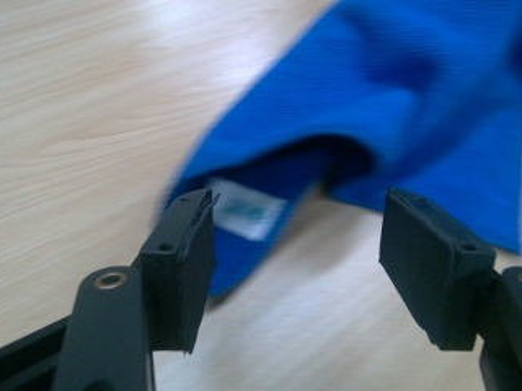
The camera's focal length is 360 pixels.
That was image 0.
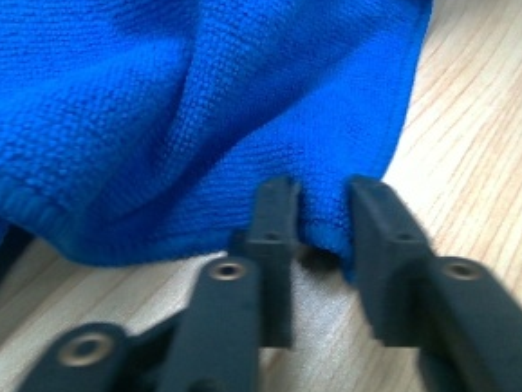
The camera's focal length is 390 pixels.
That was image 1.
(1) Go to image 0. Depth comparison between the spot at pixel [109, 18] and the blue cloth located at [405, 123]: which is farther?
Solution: I'd go with the spot at pixel [109, 18].
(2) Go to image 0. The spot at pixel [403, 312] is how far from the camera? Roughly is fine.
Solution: About 6 in.
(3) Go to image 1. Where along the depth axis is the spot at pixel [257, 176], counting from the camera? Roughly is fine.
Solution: Estimated at 4 in.
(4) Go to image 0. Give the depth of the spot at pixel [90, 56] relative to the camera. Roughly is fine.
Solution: 10 in or so.
